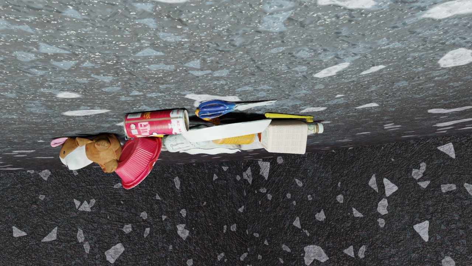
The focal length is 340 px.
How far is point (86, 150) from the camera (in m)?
0.943
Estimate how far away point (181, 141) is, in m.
0.990
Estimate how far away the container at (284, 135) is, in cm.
98.2
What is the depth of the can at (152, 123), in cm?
74.2
